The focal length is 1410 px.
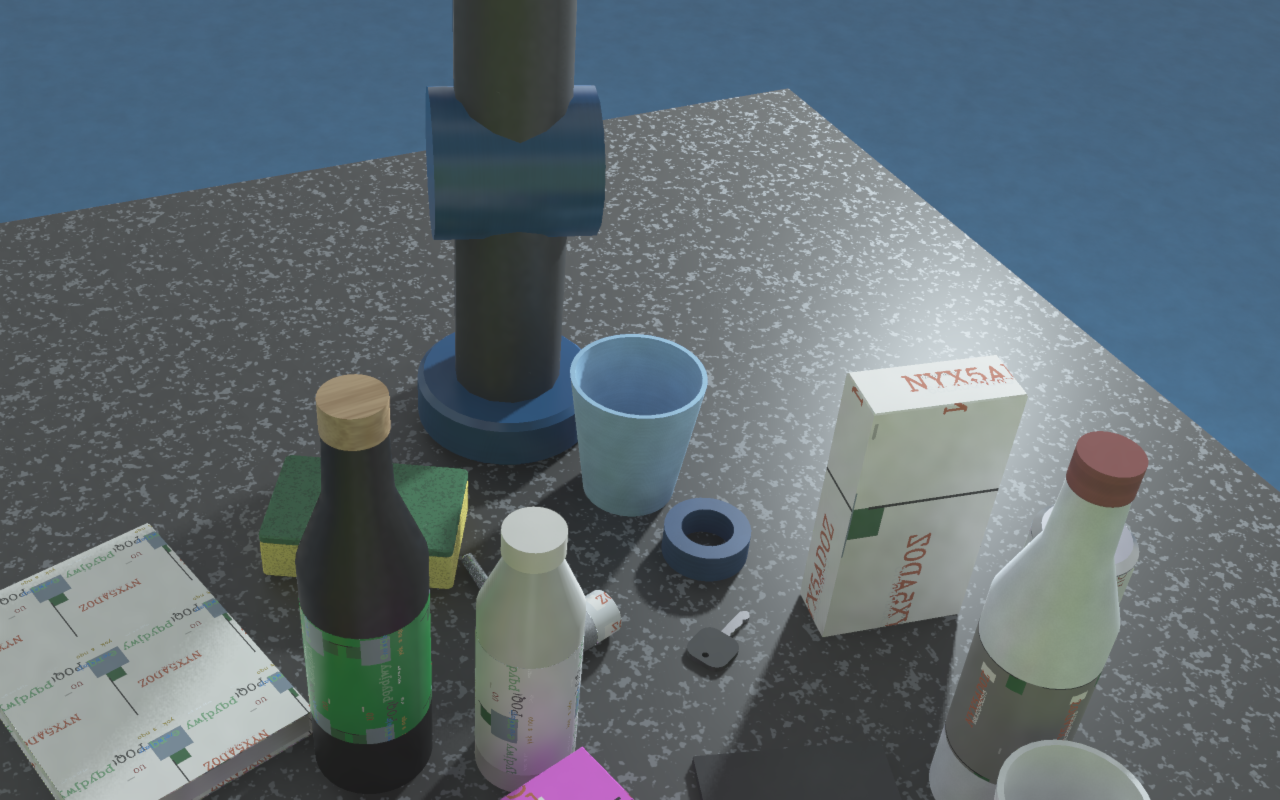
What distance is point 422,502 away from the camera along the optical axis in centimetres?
82.8

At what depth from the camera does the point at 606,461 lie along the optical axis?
2.783 ft

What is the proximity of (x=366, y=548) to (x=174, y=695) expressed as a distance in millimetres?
184

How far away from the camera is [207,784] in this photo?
0.698m

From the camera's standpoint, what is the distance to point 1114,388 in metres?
1.025

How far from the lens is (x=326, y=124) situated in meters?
2.968

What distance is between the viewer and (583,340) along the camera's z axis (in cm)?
102.0

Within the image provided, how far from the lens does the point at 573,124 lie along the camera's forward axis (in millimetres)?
797

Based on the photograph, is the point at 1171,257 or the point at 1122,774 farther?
the point at 1171,257

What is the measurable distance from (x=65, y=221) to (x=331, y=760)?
579mm

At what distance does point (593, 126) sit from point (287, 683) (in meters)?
0.346

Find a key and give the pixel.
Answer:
[716,645]

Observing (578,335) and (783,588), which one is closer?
(783,588)

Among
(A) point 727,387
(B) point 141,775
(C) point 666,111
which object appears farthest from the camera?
(C) point 666,111

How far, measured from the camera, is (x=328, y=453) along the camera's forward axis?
0.592 m

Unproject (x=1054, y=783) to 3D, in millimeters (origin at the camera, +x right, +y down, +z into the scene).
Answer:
(195, 180, 665)

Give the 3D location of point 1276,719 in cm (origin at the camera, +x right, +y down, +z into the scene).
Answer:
(35.6, 17.9, 79.2)

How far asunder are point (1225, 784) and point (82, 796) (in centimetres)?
58.3
